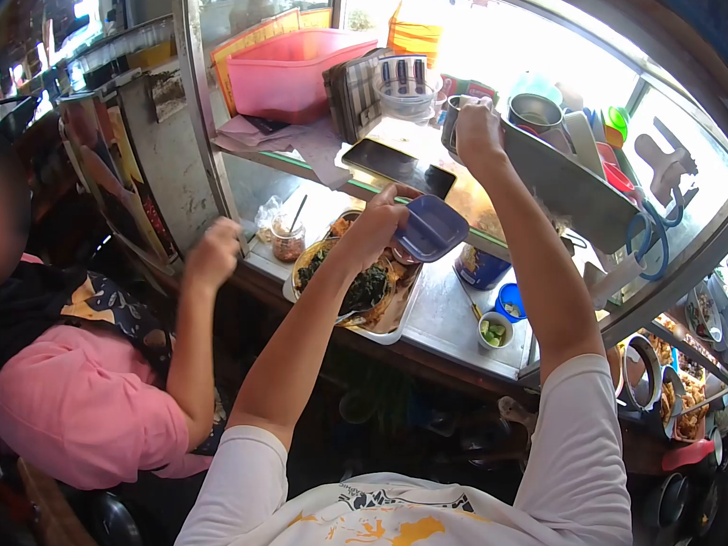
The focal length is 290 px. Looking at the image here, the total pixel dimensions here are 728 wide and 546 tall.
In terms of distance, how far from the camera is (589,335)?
21.4cm

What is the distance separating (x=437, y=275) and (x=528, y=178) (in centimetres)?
40.5

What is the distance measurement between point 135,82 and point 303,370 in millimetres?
615

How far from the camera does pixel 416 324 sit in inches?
25.96

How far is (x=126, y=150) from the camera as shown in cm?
41.3

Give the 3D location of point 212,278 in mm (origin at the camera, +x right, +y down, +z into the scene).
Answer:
(-242, 11, 424)

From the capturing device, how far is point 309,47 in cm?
53.4

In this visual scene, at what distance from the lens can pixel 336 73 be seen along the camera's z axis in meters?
0.352

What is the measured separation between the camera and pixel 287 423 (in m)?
0.291

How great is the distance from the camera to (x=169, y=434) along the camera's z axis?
0.894 feet

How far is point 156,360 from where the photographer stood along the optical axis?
37.8 centimetres

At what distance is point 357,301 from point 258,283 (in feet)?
1.075

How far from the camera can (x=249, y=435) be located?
0.785ft

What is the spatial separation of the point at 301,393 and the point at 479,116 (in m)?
0.396

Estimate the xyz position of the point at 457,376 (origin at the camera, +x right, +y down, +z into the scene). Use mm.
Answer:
(216, 244, 630)

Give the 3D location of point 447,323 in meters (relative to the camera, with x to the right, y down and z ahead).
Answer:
(0.198, 0.121, 0.673)

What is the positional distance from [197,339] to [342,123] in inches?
15.61

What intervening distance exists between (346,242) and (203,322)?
27.2 cm
